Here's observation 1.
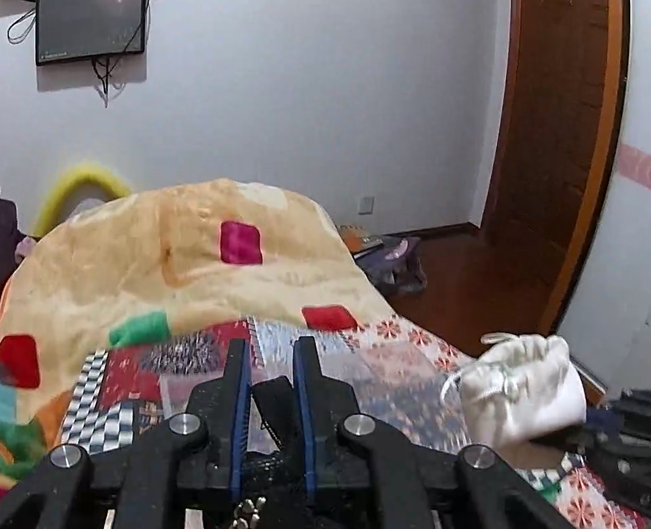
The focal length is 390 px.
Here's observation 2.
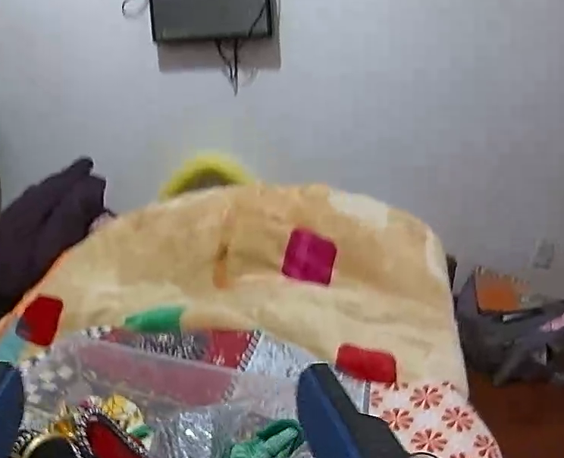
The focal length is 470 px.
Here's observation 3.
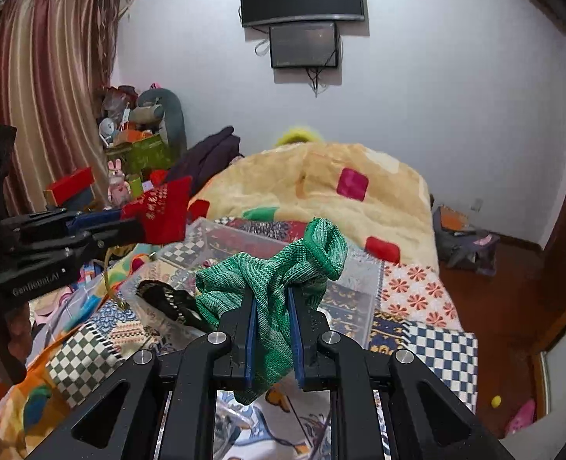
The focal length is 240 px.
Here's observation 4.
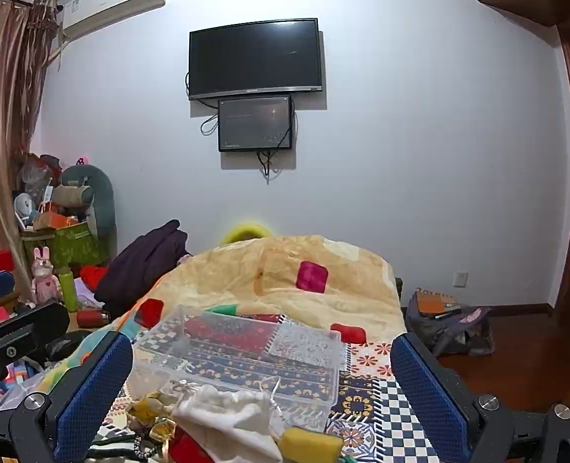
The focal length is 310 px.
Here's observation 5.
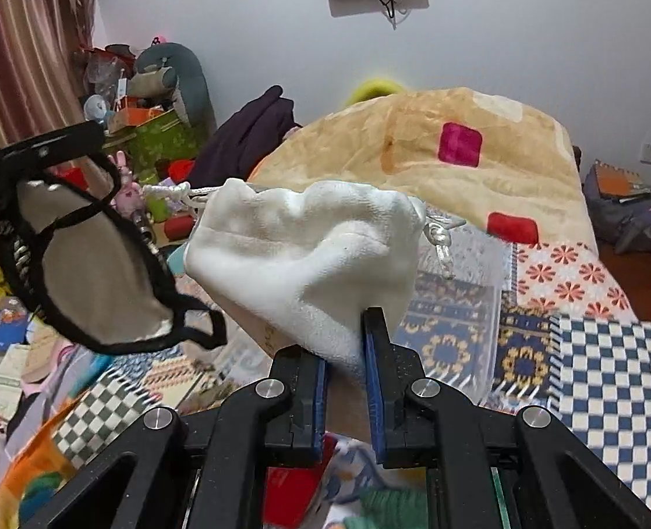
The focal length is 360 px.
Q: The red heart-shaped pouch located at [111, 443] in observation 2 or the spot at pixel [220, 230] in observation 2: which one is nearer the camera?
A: red heart-shaped pouch located at [111, 443] in observation 2
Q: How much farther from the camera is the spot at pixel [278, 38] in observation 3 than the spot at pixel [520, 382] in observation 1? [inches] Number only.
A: 34.7
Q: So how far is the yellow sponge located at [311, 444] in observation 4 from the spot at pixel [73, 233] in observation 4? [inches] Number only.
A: 69.2
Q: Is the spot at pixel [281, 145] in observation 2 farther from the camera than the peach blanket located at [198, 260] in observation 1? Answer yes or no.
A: Yes.
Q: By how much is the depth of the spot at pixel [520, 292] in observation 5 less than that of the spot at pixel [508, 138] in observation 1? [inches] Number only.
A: 63.6
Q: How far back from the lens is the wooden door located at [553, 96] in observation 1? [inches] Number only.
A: 65.3
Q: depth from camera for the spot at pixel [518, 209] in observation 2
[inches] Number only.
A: 61.5
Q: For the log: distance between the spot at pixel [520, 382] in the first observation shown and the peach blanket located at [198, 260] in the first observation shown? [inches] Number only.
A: 24.0
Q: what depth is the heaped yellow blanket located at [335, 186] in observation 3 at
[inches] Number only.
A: 26.0
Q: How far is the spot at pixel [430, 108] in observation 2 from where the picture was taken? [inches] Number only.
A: 58.2
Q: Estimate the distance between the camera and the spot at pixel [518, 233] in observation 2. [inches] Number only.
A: 62.7
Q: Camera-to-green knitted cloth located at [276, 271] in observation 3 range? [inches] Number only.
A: 4.3
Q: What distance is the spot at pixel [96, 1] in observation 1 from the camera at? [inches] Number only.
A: 35.4
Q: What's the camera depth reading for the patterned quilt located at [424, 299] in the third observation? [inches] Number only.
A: 14.7
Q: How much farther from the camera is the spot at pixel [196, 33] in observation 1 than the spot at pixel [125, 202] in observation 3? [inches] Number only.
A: 7.8
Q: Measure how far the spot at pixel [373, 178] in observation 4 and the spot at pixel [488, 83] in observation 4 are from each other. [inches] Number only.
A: 38.7
